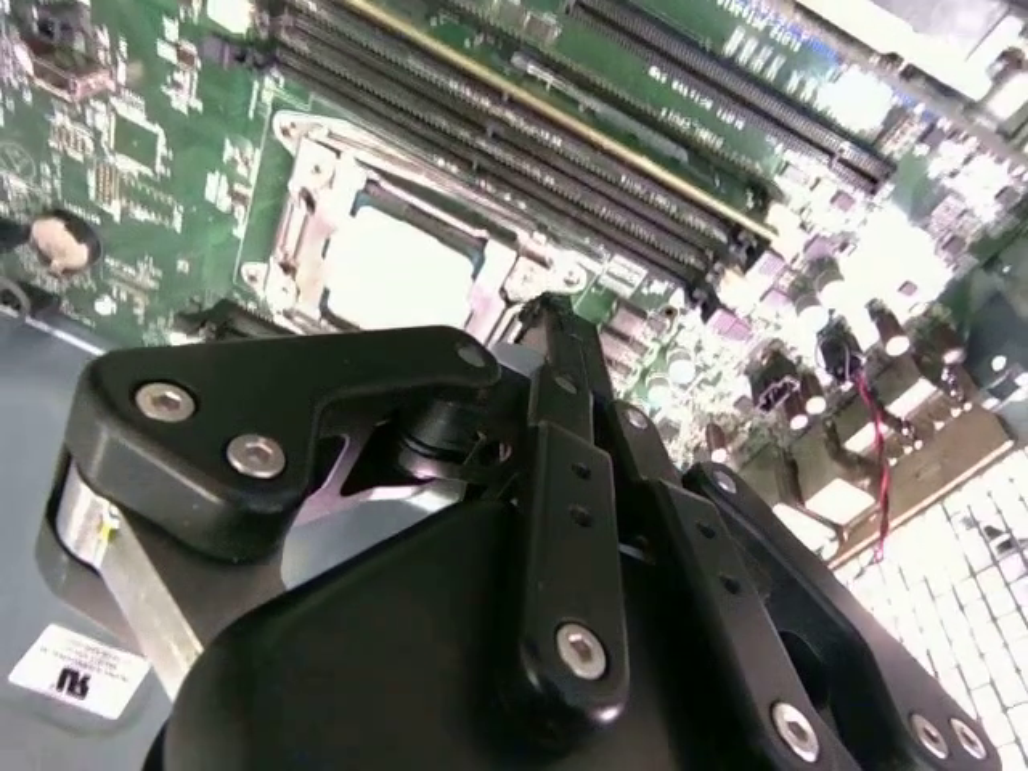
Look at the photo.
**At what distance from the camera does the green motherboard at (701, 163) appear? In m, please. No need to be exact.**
Looking through the camera, the green motherboard at (701, 163) is about 0.17 meters away.

